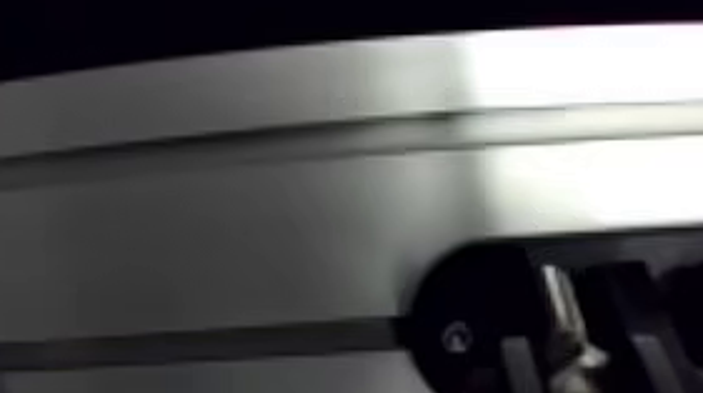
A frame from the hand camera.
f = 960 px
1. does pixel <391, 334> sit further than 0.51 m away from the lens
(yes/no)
No.
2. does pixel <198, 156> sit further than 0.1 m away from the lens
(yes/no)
Yes.
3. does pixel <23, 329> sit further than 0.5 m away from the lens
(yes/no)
No.
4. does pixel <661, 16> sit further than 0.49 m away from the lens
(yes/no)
No.
